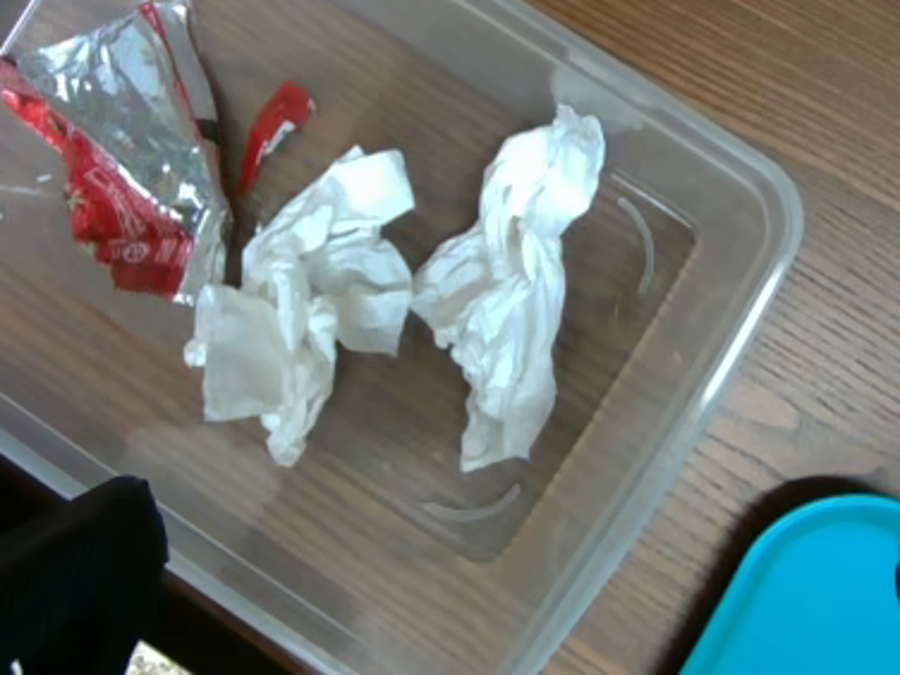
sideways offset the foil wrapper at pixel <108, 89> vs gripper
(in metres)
0.170 metres to the left
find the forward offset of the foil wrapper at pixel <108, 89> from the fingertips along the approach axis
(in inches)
9.2 inches
